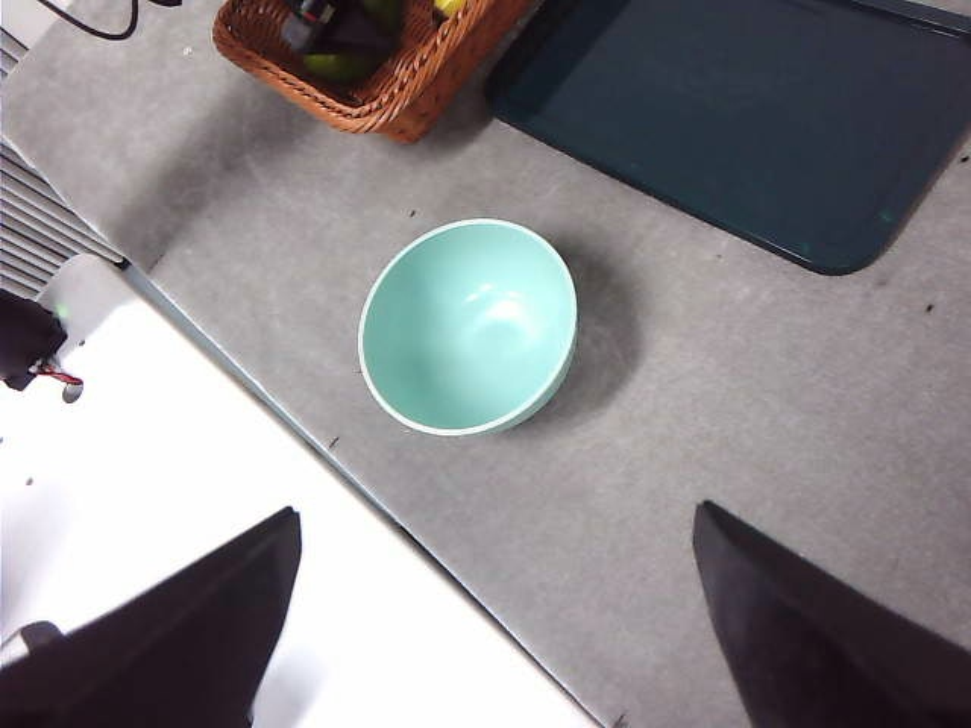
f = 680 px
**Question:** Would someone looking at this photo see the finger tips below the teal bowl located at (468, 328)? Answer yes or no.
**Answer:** yes

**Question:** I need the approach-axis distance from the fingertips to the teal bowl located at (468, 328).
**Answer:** 27.9 cm

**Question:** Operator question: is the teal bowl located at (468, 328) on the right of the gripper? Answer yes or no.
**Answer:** no

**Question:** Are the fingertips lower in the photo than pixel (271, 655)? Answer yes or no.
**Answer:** no

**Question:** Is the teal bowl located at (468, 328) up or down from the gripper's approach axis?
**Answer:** down

